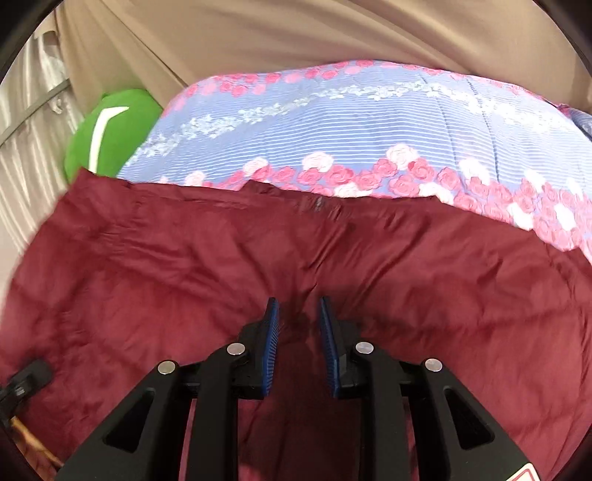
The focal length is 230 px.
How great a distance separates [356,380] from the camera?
66 millimetres

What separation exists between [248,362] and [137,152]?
0.58 meters

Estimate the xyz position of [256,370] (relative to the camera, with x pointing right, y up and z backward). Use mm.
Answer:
(-14, -42, -70)

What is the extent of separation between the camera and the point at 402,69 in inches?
10.63

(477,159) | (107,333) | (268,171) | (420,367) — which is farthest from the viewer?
(268,171)

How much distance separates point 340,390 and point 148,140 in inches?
23.61

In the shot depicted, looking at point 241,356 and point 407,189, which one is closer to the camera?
point 241,356

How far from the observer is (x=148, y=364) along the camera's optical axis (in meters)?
0.12

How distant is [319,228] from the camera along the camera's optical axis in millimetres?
153

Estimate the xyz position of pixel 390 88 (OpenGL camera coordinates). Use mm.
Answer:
(133, 229, -256)

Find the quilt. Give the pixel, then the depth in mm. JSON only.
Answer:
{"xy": [333, 122], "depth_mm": 264}

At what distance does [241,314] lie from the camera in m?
0.14

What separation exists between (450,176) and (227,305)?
224mm

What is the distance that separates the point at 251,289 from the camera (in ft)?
0.46

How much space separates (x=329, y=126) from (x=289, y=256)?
0.20 metres

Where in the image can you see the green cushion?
(111,130)

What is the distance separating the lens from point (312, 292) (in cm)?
13.3

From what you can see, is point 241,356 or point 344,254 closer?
point 241,356

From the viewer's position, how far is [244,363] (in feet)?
0.24

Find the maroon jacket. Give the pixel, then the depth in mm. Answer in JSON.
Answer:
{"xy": [185, 265], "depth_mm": 156}
